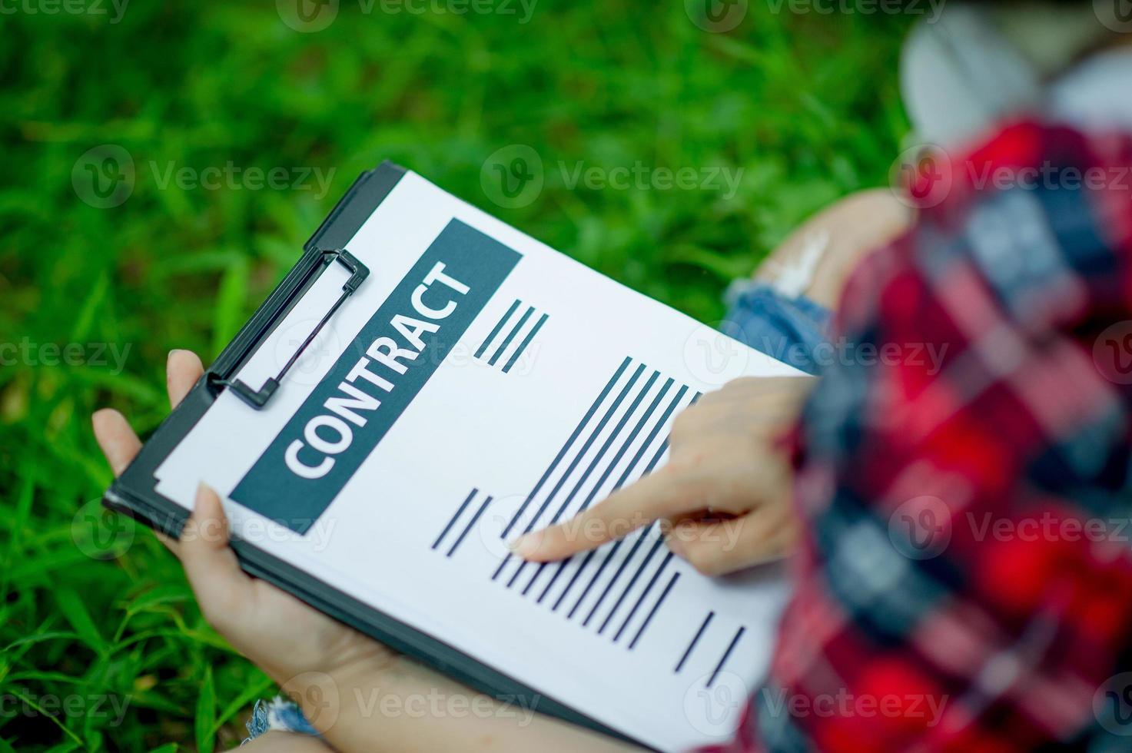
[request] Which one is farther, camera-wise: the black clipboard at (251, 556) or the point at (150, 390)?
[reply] The point at (150, 390).
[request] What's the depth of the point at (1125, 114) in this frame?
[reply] 46.5 cm.
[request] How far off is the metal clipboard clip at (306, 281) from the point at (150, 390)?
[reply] 30.8 cm.
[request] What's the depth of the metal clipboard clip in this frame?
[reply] 65.3 cm.
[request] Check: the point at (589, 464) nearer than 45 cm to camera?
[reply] Nope.
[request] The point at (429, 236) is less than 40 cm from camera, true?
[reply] Nope.
